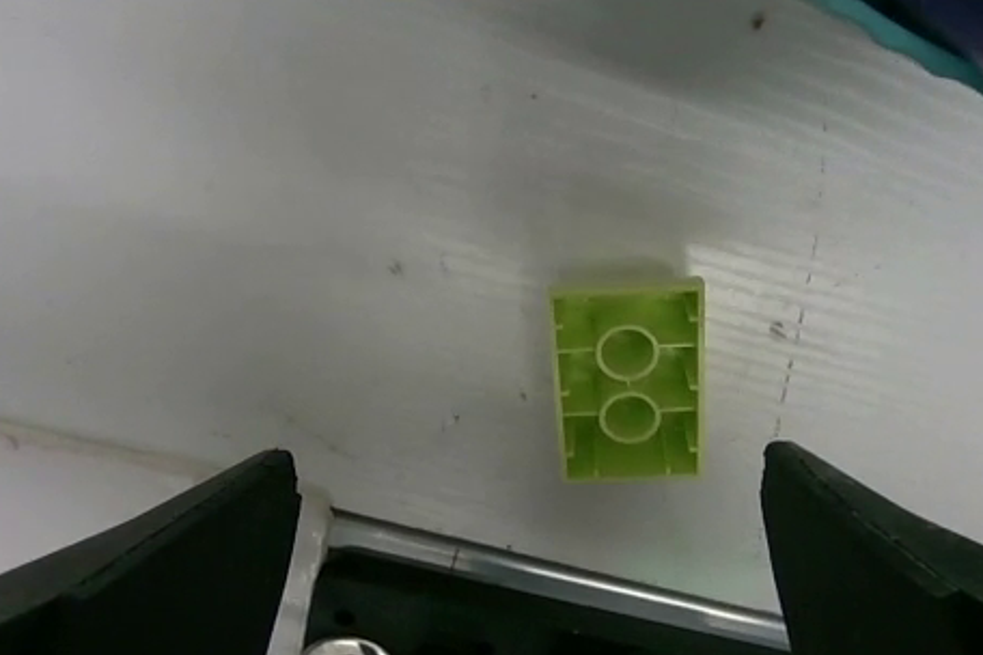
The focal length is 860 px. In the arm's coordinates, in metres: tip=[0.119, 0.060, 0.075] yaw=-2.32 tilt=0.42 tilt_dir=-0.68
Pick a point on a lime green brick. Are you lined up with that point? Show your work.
Lime green brick: pixel (628, 341)
Where the gripper would land: (543, 330)
Gap right in the picture ≈ 0.019 m
Gap up in the picture ≈ 0.005 m
Picture right, in the arm's axes = (cos(yaw), sin(yaw)) = (cos(-2.32), sin(-2.32)) = (-0.681, -0.732)
Picture up, in the arm's axes = (-sin(yaw), cos(yaw)) = (0.732, -0.681)
Move = gap right × picture right + gap up × picture up = 0.019 × (-0.681, -0.732) + 0.005 × (0.732, -0.681) = (-0.009, -0.017) m
Goal = tip + move = (0.119, 0.060) + (-0.009, -0.017) = (0.110, 0.043) m
Distance to move = √((-0.009)² + (-0.017)²) = 0.019 m
Lined up (within 0.02 m)? 0.019 < 0.02, so yes
